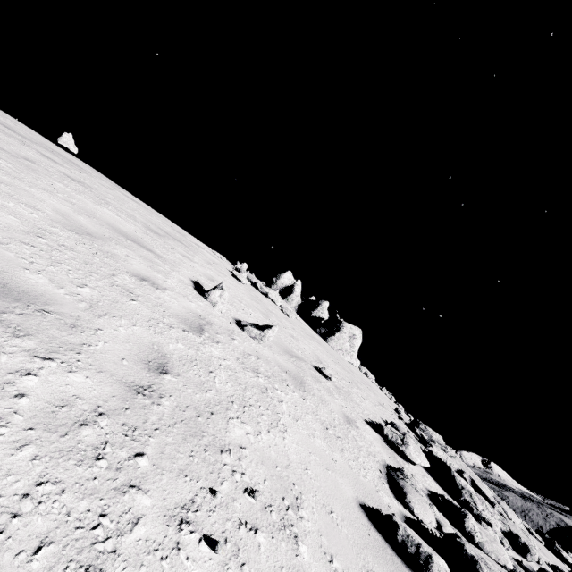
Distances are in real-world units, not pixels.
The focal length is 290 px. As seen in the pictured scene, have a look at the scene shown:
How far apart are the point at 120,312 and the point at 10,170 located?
3.69 meters

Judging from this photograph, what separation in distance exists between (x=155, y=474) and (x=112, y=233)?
480 cm

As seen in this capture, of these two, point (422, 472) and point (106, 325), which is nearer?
point (106, 325)

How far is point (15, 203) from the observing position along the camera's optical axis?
3.39 m

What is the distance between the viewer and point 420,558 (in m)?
2.38

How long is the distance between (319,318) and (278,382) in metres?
20.2

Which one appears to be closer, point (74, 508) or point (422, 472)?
point (74, 508)

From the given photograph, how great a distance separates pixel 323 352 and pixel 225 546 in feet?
35.1

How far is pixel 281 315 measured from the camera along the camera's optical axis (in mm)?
12938

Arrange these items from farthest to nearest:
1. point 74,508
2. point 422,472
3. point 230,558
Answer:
point 422,472
point 230,558
point 74,508

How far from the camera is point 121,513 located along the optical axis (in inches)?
49.0

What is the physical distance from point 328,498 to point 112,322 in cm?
244

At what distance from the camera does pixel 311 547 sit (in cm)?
183

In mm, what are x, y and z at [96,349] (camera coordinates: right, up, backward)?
(-1386, -460, -2088)

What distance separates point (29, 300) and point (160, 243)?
578cm

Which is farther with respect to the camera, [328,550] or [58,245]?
[58,245]

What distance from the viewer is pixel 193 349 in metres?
3.25

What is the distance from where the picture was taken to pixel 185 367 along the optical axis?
275 cm

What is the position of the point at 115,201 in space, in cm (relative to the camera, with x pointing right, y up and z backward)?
(-500, 248, -841)

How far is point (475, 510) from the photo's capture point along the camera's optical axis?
17.0 feet

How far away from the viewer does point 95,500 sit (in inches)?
47.9

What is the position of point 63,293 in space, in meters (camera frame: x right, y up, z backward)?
(-1.89, -0.06, -2.43)

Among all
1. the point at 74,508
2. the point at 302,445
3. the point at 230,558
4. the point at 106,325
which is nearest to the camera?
the point at 74,508
